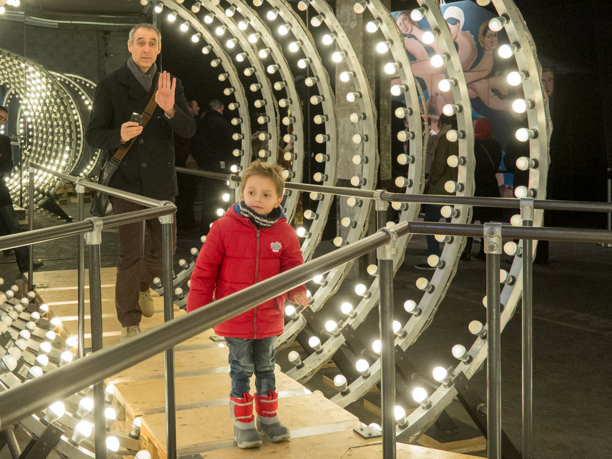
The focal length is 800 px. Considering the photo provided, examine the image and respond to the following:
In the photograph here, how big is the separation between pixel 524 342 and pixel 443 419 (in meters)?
1.94

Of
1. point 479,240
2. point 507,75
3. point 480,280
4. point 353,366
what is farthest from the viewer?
point 479,240

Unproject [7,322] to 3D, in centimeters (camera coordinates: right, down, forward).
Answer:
(-144, 45, 372)

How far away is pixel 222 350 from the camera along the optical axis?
203 inches

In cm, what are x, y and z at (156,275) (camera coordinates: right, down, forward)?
(-115, 35, 605)

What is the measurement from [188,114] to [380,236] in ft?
9.27

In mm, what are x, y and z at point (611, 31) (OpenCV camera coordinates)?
(3411, -2236, 9428)

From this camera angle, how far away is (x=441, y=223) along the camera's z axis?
2840 millimetres

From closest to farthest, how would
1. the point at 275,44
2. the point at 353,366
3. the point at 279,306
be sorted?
the point at 279,306, the point at 353,366, the point at 275,44

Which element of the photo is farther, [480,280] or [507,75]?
[480,280]

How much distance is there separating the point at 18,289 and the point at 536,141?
13.6 feet

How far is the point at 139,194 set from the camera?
16.6 feet

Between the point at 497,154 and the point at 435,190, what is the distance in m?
0.98

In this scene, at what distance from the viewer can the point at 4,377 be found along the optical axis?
3428 millimetres

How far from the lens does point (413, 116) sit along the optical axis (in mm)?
5359

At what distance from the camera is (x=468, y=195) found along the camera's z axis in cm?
480

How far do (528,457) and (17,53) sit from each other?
649cm

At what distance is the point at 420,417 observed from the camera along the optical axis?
428 cm

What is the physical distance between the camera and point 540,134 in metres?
4.38

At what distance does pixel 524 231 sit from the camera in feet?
8.52

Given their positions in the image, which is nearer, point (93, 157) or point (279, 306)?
point (279, 306)

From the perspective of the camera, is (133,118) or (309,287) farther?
(309,287)

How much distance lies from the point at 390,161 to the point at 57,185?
5126 mm
